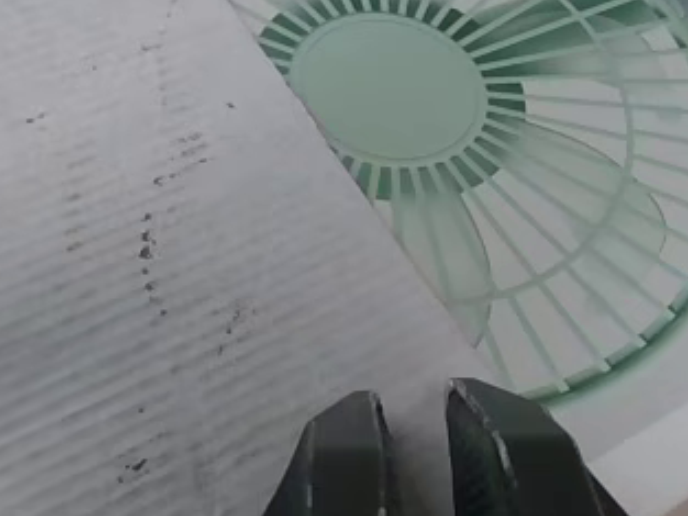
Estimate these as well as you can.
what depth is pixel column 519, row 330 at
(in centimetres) ~12 cm
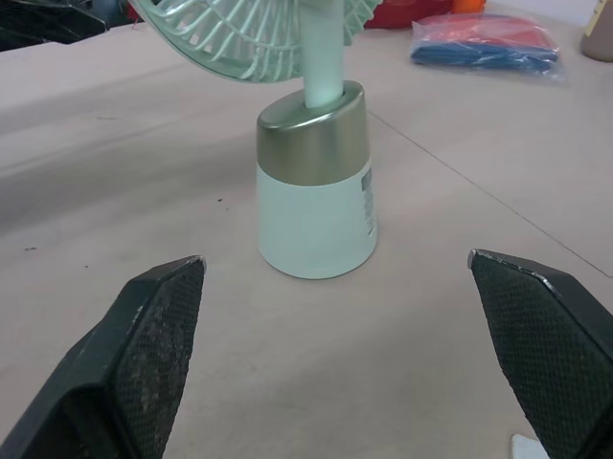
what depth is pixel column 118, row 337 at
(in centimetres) ~6 cm
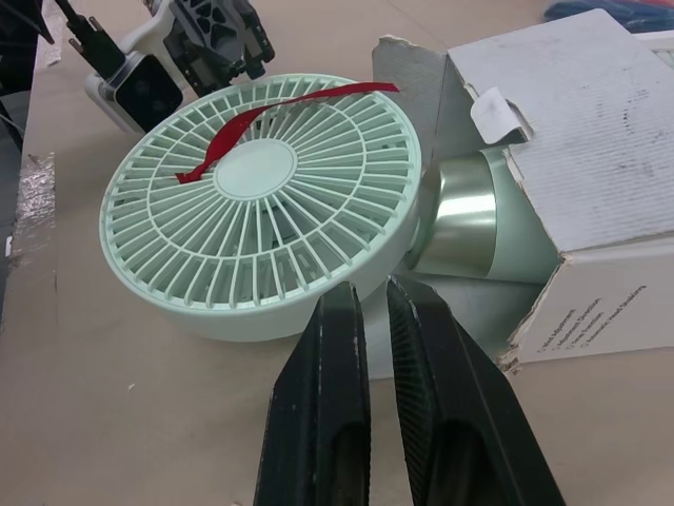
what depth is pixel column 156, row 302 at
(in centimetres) ~15 cm
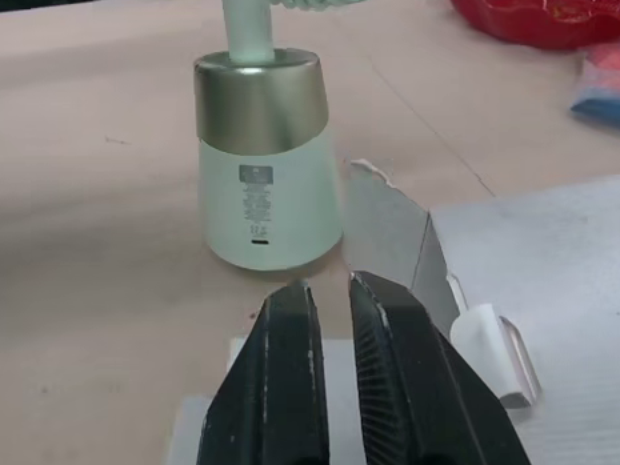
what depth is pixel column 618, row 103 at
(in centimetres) ~39 cm
